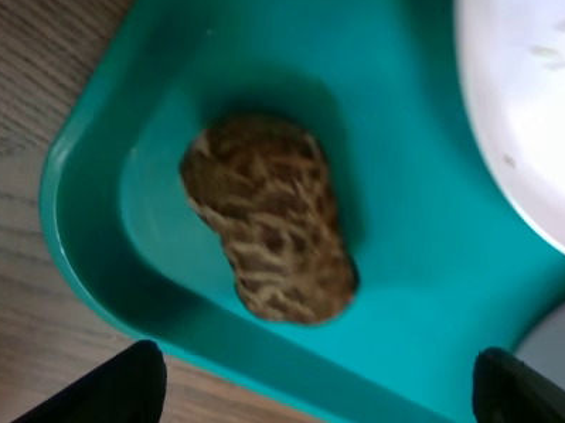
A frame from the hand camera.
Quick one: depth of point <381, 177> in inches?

5.3

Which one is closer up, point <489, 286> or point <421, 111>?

point <421, 111>

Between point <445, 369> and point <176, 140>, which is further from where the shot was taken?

point <445, 369>

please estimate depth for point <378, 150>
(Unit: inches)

5.2

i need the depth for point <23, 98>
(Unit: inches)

4.9

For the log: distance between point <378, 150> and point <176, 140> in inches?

2.2

